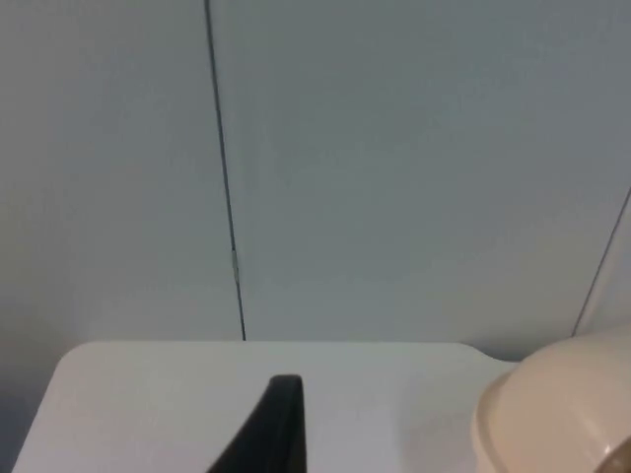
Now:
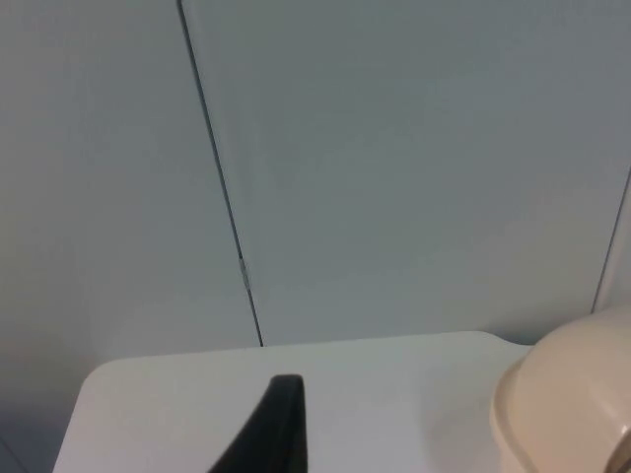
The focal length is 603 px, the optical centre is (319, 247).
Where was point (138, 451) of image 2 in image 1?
[112, 435]
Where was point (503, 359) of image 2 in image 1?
[483, 373]
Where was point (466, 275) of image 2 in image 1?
[455, 287]
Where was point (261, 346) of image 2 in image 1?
[244, 340]
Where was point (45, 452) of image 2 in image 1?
[13, 429]
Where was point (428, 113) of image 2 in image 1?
[436, 123]
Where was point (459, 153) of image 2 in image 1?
[462, 165]
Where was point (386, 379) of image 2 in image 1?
[367, 384]
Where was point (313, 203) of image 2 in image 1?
[311, 202]
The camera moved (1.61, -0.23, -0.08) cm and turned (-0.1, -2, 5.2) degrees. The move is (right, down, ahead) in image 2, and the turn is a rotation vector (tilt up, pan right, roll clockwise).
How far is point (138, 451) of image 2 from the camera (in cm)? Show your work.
Same point in image 1: (112, 435)
Lens distortion: small
Corrected for the turn = (112, 435) rotated by (0.1, 2, -5.2) degrees = (153, 449)
Shift in x = 153 - 138 = 15 px
Pixels from centre = 153 - 319 = -166 px
Depth = (focal length * move right - pixels from centre * move ahead) / shift = (603 * 1.61 - (-166) * (-0.08)) / 15 = (970.83 - 13.28) / 15 = 957.55 / 15 = 63.8 cm
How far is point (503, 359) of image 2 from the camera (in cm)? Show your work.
Same point in image 1: (483, 373)
Lens distortion: small
Corrected for the turn = (483, 373) rotated by (0.1, 2, -5.2) degrees = (517, 357)
Shift in x = 517 - 503 = 14 px
Pixels from centre = 517 - 319 = 198 px
Depth = (focal length * move right - pixels from centre * move ahead) / shift = (603 * 1.61 - 198 * (-0.08)) / 14 = (970.83 - (-15.84)) / 14 = 986.67 / 14 = 70.5 cm
